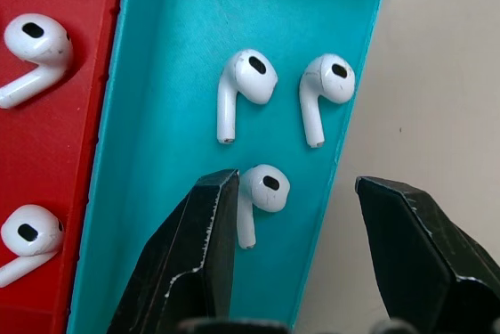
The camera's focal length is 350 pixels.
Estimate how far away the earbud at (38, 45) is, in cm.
10.5
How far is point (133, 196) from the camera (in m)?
0.115
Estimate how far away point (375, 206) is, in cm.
9.4
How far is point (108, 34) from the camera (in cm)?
8.3
